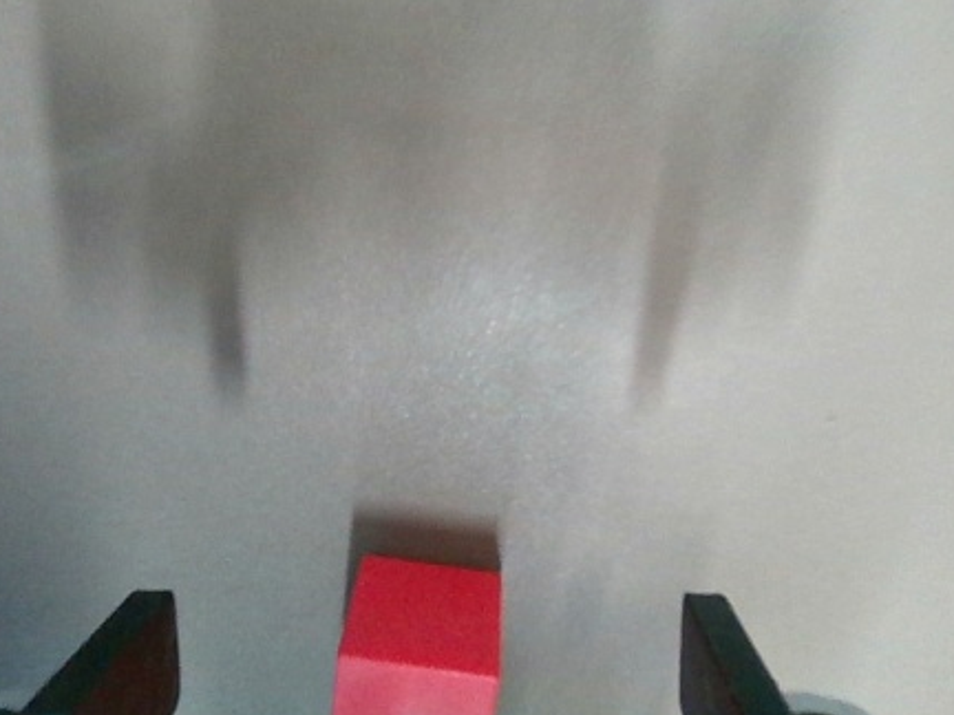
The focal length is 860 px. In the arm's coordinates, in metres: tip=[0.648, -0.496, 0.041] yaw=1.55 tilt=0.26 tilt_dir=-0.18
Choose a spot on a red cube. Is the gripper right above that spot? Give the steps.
Red cube: at (420, 669)
Going straight down, the gripper lands at: (434, 630)
Gap right in the image ≈ -0.003 m
Gap up in the image ≈ -0.005 m
Image right, in the arm's axes = (cos(yaw), sin(yaw)) = (cos(1.55), sin(1.55)) = (0.021, 1.000)
Image up, in the arm's axes = (-sin(yaw), cos(yaw)) = (-1.000, 0.021)
Move = gap right × image right + gap up × image up = -0.003 × (0.021, 1.000) + (-0.005) × (-1.000, 0.021) = (0.005, -0.003) m
Goal = tip + move = (0.648, -0.496) + (0.005, -0.003) = (0.653, -0.499) m
Length of the move = √(0.005² + (-0.003)²) = 0.006 m
Lined up (within 0.02 m)? 0.006 < 0.02, so yes
